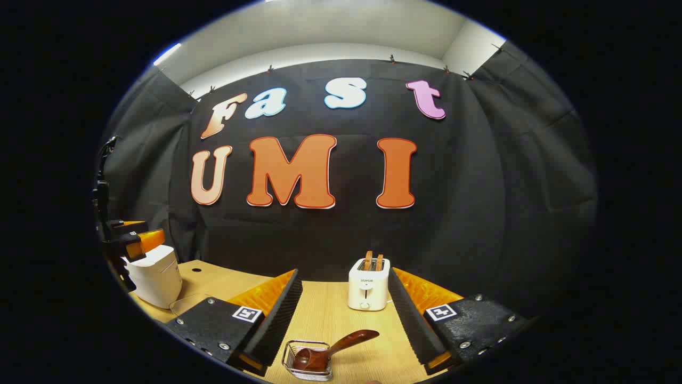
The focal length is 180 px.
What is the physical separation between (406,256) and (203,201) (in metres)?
0.97

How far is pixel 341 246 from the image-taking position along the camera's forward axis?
62.9 cm

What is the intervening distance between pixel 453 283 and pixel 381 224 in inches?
17.84

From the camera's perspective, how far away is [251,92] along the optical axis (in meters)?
0.65

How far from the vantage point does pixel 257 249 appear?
629 mm

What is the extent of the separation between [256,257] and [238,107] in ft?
2.75

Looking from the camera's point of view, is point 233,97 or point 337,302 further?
point 233,97

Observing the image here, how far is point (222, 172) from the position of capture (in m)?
0.62

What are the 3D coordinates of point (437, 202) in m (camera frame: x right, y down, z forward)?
(0.392, 0.030, 0.628)

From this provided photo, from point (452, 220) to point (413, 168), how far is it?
0.962 feet

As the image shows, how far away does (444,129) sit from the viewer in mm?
636

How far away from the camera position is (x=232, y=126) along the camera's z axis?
631mm

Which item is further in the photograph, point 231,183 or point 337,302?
point 231,183

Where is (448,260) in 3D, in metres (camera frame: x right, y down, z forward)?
(0.438, 0.304, 0.562)

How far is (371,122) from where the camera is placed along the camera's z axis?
0.64 metres

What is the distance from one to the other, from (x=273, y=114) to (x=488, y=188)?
39.66 inches

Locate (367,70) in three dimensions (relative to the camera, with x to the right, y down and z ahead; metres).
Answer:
(0.131, -0.750, 0.659)

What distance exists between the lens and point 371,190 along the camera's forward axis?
0.63 metres

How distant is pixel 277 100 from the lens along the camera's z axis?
648 millimetres

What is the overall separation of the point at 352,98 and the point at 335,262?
2.610ft

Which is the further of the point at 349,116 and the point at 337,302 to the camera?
the point at 349,116
